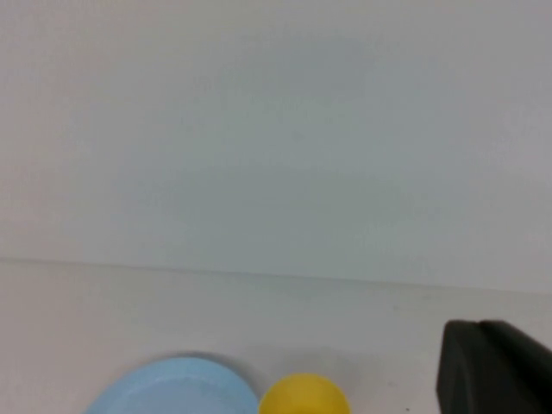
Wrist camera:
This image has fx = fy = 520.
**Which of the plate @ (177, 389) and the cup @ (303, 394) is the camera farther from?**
The plate.

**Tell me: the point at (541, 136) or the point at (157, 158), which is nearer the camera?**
The point at (541, 136).

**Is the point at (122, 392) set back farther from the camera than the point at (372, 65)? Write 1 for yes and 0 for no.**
1

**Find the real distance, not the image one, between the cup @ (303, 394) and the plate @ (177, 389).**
14.1cm.

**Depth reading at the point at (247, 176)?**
54.0cm.

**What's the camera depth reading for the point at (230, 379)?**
52.4cm.

